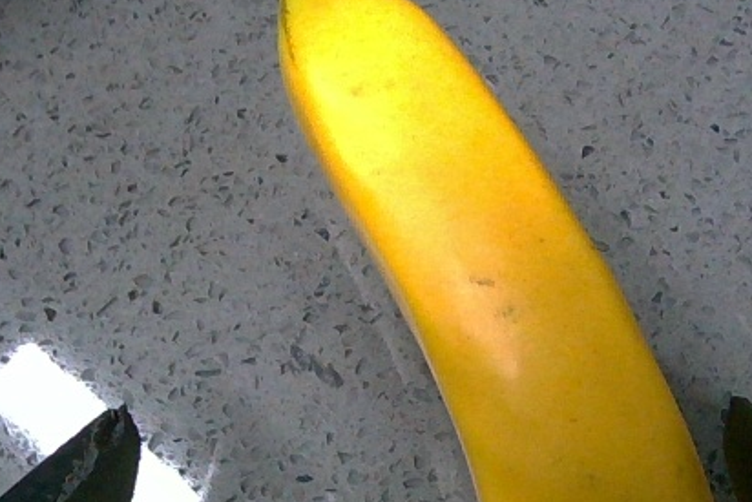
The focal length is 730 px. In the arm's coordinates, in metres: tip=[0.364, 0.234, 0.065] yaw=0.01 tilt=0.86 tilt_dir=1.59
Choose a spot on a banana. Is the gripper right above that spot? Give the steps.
Banana: pixel (497, 305)
Going straight down, the gripper lands at: (392, 447)
Offset right in the image ≈ 0.013 m
Offset up in the image ≈ 0.017 m
Image right, in the arm's axes = (cos(yaw), sin(yaw)) = (cos(0.01), sin(0.01)) = (1.000, 0.010)
Image up, in the arm's axes = (-sin(yaw), cos(yaw)) = (-0.010, 1.000)
Move = offset right · image right + offset up · image up = 0.013 · (1.000, 0.010) + 0.017 · (-0.010, 1.000) = (0.013, 0.017) m
Target = tip + move = (0.364, 0.234) + (0.013, 0.017) = (0.377, 0.251) m
Length of the move = √(0.013² + 0.017²) = 0.021 m
Lined up (within 0.02 m)? 0.021 ≥ 0.02, so no
